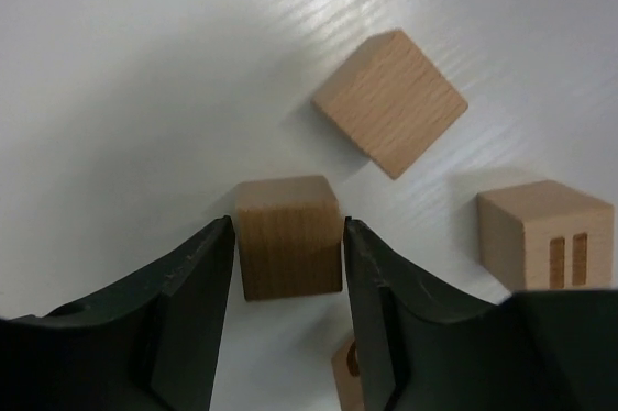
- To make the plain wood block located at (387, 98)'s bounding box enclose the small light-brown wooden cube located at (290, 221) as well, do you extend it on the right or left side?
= left
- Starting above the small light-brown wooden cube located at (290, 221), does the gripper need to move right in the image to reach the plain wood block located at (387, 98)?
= yes
